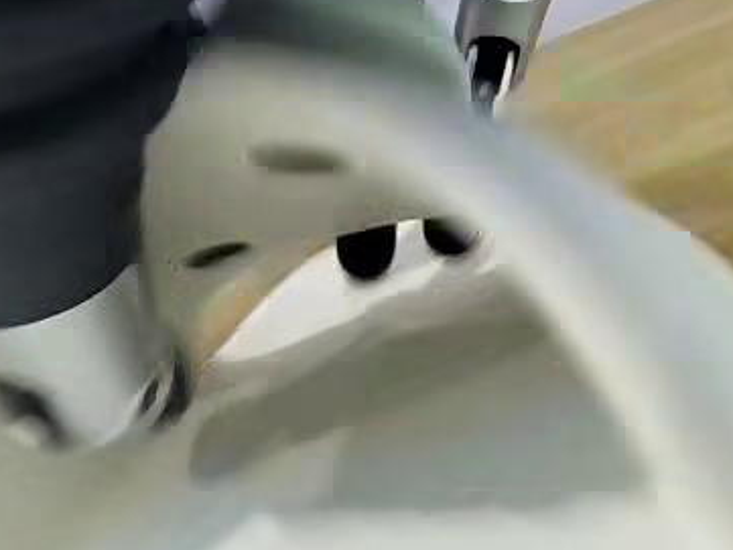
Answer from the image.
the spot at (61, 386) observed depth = 89 millimetres
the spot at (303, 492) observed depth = 133 millimetres
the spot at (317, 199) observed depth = 101 millimetres
